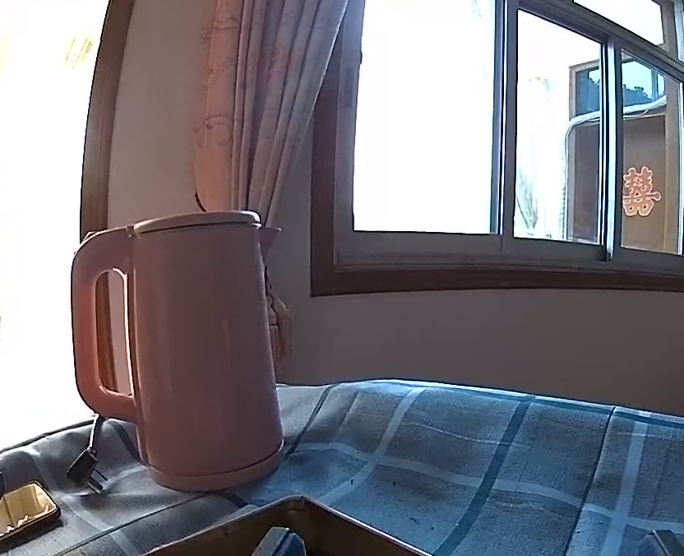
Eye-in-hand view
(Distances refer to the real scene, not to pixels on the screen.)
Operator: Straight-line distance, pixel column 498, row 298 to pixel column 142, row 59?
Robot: 1.160 meters
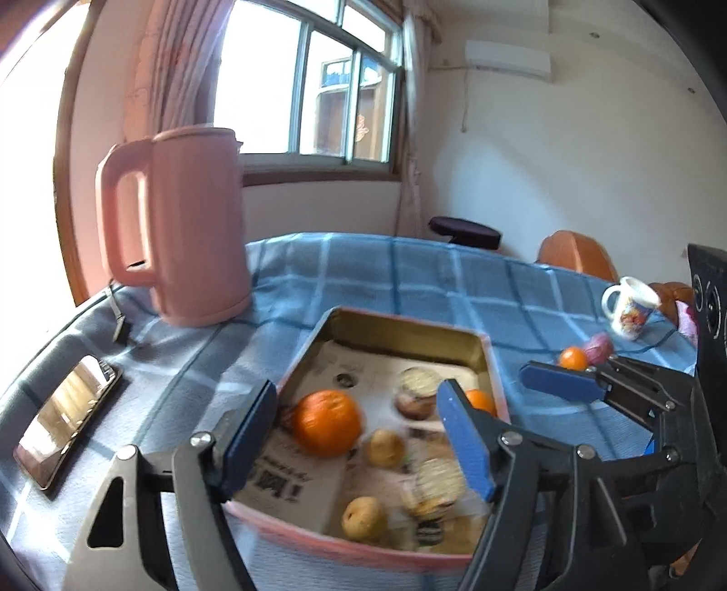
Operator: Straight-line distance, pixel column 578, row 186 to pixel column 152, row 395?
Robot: 2.782 meters
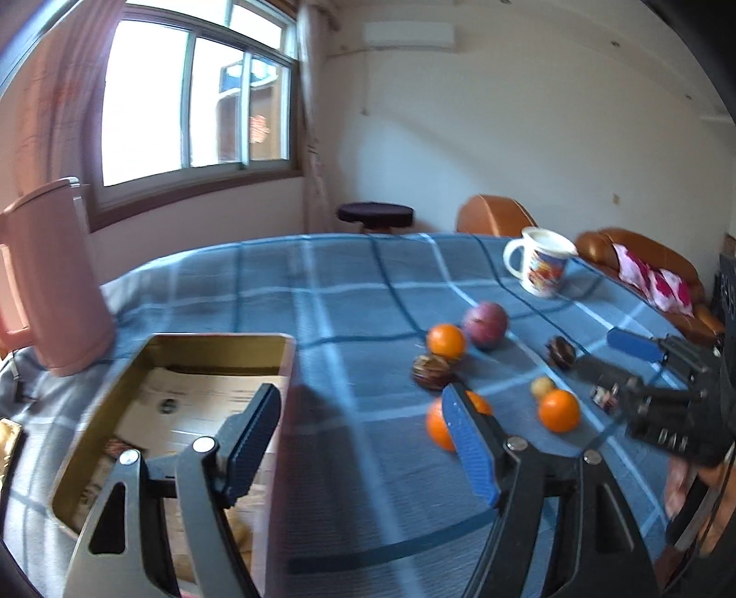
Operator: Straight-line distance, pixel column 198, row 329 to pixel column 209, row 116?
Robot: 1.563 meters
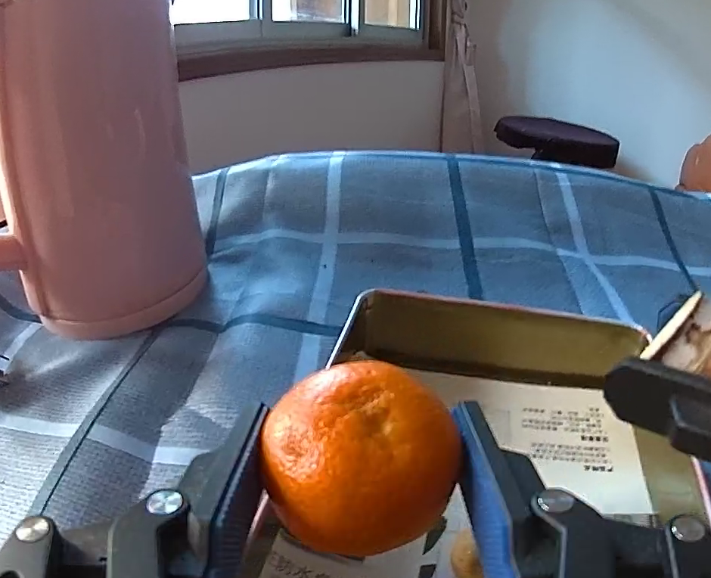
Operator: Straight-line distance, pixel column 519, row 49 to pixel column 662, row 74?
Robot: 0.803 meters
